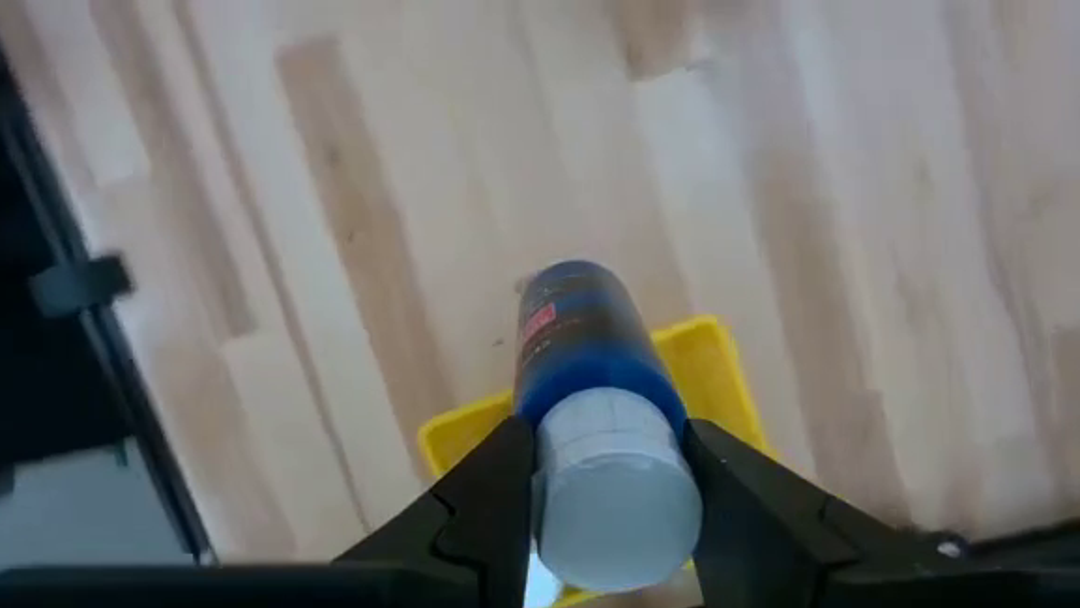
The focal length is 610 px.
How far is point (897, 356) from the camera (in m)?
0.327
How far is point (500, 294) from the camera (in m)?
0.336
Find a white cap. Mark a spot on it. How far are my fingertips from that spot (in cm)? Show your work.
Where the fingertips would meet: pixel (610, 442), depth ≈ 10.9 cm
White cap: pixel (620, 524), depth ≈ 8.9 cm
Ahead = object depth - fingertip depth = 8.9 - 10.9 = -2.0 cm
Right of the fingertips ≈ 0.0 cm
Down from the fingertips ≈ 0.9 cm
Straight-line distance = √(ahead² + right² + down²) = √((-2.0)² + 0.0² + 0.9²) = 2.2 cm
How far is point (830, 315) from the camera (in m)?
0.326
